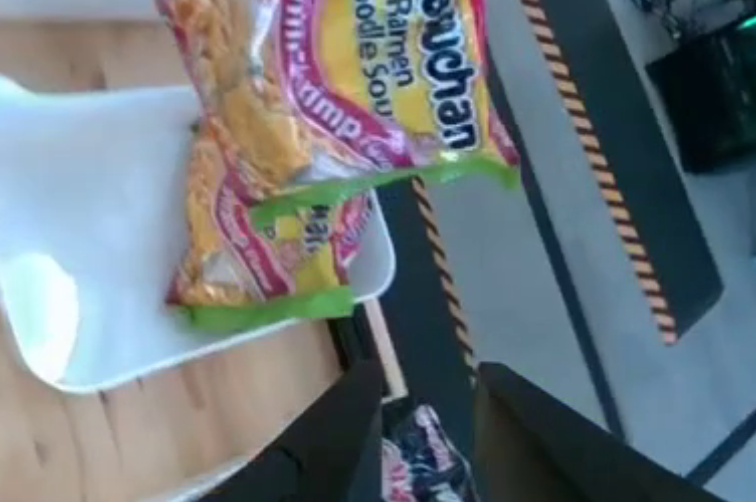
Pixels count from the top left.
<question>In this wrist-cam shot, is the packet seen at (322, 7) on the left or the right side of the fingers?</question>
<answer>left</answer>
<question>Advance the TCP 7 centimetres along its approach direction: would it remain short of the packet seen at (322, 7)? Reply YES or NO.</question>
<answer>YES.</answer>
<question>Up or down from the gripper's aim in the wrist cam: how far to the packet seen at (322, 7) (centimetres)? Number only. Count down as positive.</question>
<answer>-6.4</answer>
